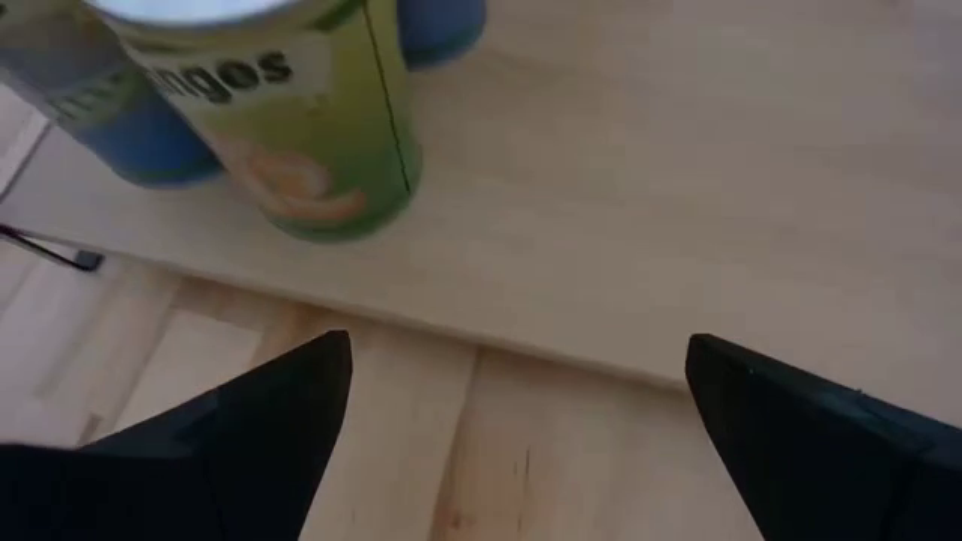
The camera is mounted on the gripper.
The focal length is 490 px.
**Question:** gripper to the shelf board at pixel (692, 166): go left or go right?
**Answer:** Right

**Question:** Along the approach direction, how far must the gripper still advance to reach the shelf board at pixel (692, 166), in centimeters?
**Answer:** 11.6 centimeters

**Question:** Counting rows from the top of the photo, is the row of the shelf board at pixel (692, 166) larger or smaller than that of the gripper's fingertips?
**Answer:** Smaller

